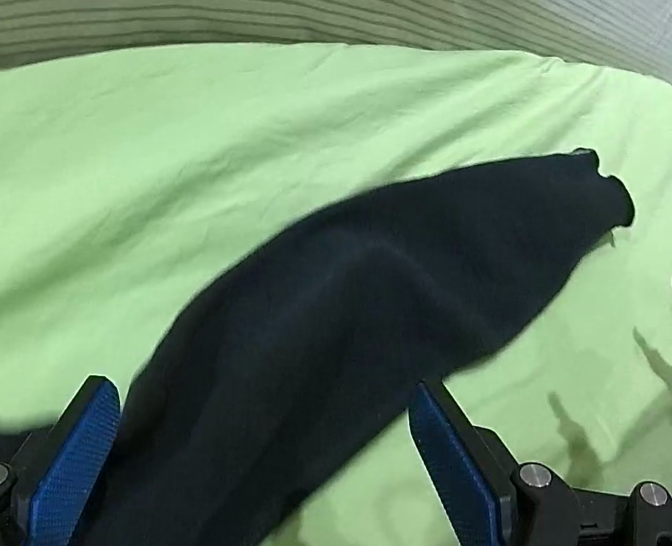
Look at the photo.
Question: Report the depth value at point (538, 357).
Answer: About 293 mm.

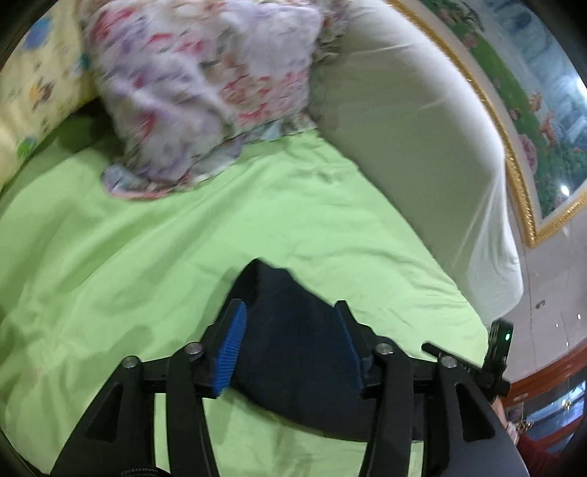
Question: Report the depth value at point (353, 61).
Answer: About 375 mm.

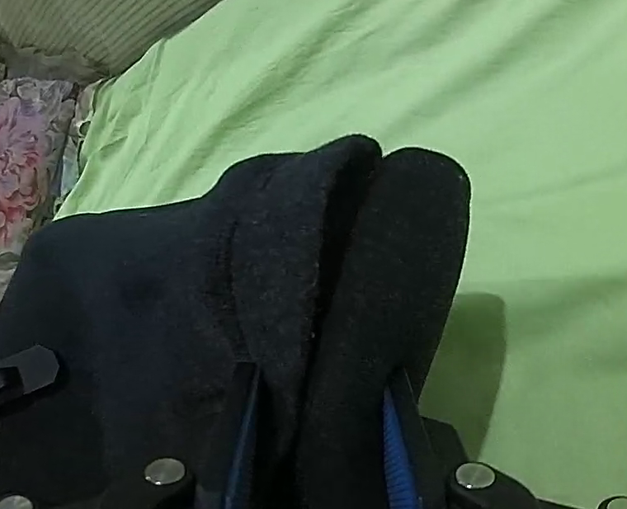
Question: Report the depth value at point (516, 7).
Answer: About 278 mm.

